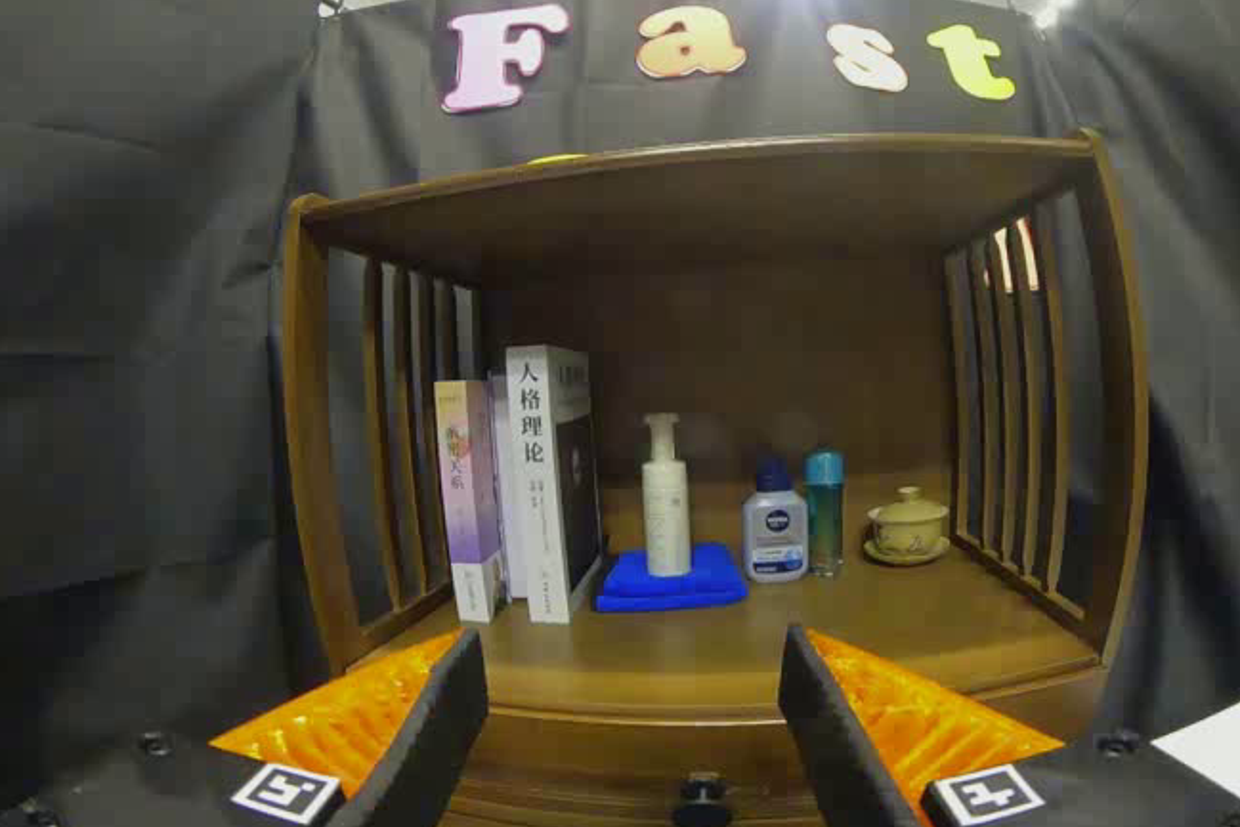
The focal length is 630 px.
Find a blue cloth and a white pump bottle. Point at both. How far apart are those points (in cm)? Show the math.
Blue cloth: at (629, 589), depth ≈ 53.3 cm
White pump bottle: at (663, 474), depth ≈ 59.1 cm
Difference across the image ≈ 11.6 cm
Depth difference = 59.1 − 53.3 = 5.8 cm
Straight-line distance = √(difference across the image² + depth difference²) = √(11.6² + 5.8²) = 13.0 cm
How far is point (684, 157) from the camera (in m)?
0.35
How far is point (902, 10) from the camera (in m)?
1.00
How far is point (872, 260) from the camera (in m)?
0.67
